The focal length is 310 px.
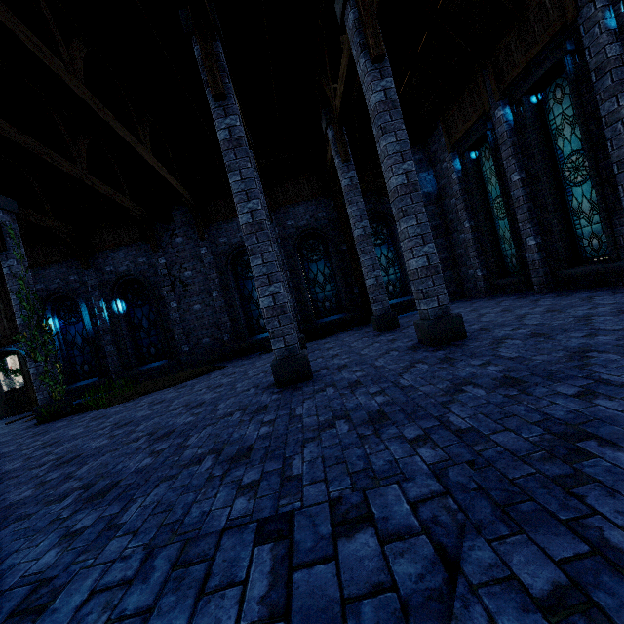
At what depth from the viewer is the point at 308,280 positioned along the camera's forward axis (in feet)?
46.1

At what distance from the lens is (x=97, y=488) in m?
3.40

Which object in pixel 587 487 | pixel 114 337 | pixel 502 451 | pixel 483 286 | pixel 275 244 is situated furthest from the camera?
pixel 114 337

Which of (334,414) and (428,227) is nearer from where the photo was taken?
(334,414)

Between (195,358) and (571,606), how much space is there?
1379 centimetres

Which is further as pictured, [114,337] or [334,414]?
[114,337]

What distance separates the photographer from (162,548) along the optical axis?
2139mm

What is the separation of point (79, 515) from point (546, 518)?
3707 millimetres

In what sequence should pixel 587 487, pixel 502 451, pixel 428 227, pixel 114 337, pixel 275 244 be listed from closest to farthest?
pixel 587 487
pixel 502 451
pixel 428 227
pixel 275 244
pixel 114 337

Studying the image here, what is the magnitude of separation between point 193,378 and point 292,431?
7794mm

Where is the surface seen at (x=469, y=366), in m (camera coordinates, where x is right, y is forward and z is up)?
(2.17, 4.29, -0.74)

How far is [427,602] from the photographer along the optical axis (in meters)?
1.34

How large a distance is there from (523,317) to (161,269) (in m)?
13.0

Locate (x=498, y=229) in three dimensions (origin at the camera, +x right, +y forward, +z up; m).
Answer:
(6.72, 11.23, 2.97)

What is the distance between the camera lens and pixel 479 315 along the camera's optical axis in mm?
8273

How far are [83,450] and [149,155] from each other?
8.17 m

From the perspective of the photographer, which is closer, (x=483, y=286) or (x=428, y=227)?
(x=428, y=227)

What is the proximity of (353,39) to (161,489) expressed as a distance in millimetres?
8053

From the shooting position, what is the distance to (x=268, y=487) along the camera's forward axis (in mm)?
2533

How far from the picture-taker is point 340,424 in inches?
135

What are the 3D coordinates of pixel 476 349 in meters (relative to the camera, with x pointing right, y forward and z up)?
(2.65, 5.04, -0.61)

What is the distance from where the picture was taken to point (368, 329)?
11.7 meters

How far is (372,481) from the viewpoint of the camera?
226 centimetres
